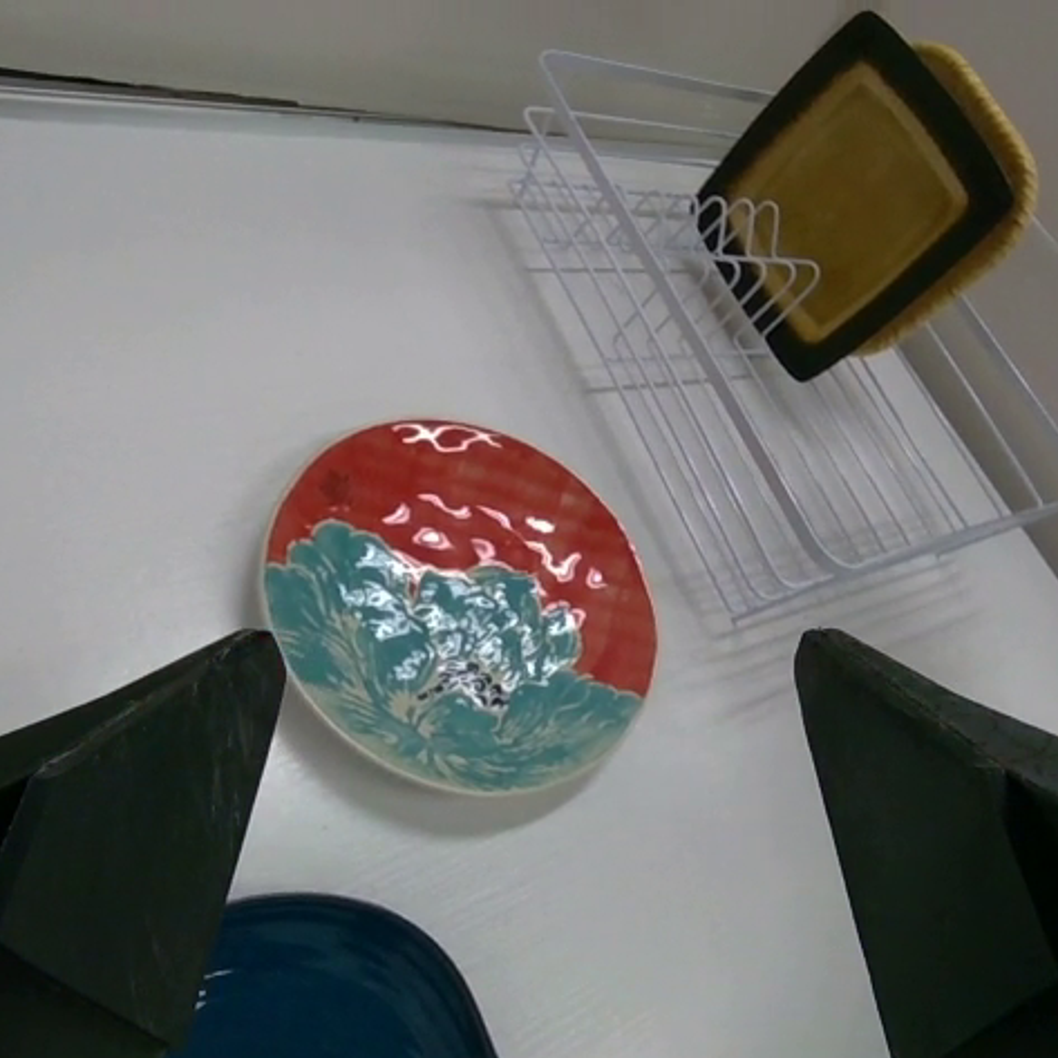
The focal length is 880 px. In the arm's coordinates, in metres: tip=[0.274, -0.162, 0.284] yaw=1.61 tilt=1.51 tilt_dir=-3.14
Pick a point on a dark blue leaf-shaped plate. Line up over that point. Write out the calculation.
Dark blue leaf-shaped plate: pixel (323, 983)
Where the gripper would land: (281, 928)
Gap right in the picture ≈ 0.019 m
Gap up in the picture ≈ -0.017 m
Picture right, in the arm's axes = (cos(yaw), sin(yaw)) = (cos(1.61), sin(1.61)) = (-0.039, 0.999)
Picture up, in the arm's axes = (-sin(yaw), cos(yaw)) = (-0.999, -0.039)
Move = gap right * picture right + gap up * picture up = 0.019 * (-0.039, 0.999) + (-0.017) * (-0.999, -0.039) = (0.016, 0.020) m
Target = tip + move = (0.274, -0.162) + (0.016, 0.020) = (0.290, -0.142) m
Length of the move = sqrt(0.016^2 + 0.020^2) = 0.026 m
Lined up before moving (within 0.02 m)? 0.026 >= 0.02, so no
